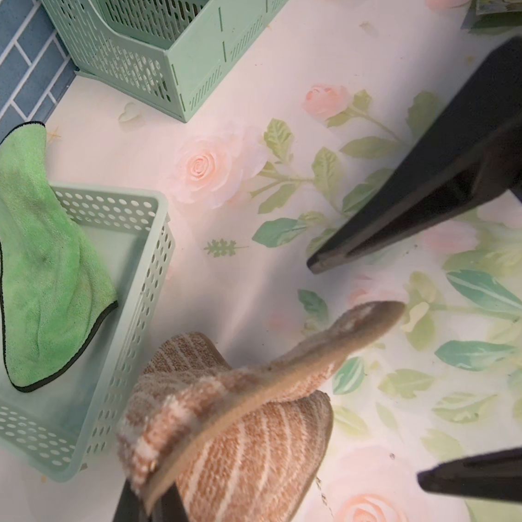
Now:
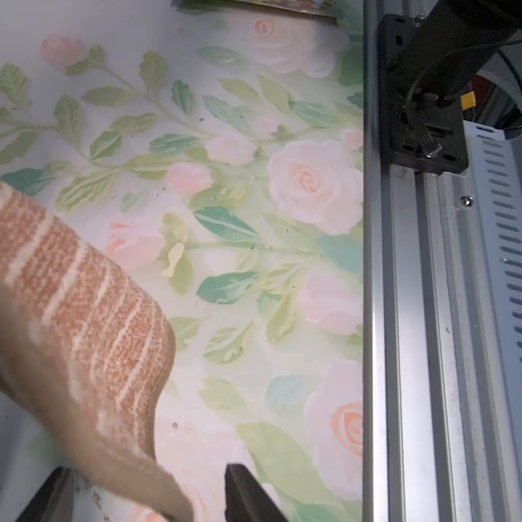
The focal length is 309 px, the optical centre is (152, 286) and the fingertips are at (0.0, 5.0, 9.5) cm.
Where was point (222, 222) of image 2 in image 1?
[481, 288]
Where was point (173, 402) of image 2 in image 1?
[394, 437]
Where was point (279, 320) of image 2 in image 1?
out of view
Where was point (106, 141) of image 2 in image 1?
[360, 194]
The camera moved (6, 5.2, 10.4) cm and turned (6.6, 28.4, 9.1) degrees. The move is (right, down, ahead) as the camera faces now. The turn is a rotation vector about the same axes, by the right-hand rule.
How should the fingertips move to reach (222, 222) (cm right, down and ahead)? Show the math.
Same point in image 1: (481, 288)
Lens distortion: small, but non-square pixels can throw off triangulation
Estimated depth ≈ 24.2 cm
Right of the camera ≈ 5.5 cm
Down from the camera ≈ -4.7 cm
From the fingertips = (right, down, depth) - fingertips = (5.5, -4.7, 24.2) - (0.0, 5.0, 9.5) = (5.5, -9.7, 14.7) cm
Would the fingertips close on that exact spot? no
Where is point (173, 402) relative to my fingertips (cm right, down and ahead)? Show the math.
Same point in image 1: (394, 437)
Lens distortion: small
Without the rotation = (394, 437) rotated by (-6.6, -28.4, -9.1) degrees = (229, 421)
Parallax in x = 229 - 173 = 56 px
Pixels from centre = 229 - 152 = 77 px
Depth = (focal length * move right - pixels from centre * move ahead) / parallax = (309 * 6 - 77 * 10.4) / 56 = (1854 - 800.8) / 56 = 1053.2 / 56 = 18.8 cm
Right of the camera ≈ 1.3 cm
Down from the camera ≈ 6.6 cm
From the fingertips = (right, down, depth) - fingertips = (1.3, 6.6, 18.8) - (0.0, 5.0, 9.5) = (1.3, 1.6, 9.3) cm
Would the fingertips close on that exact spot? no
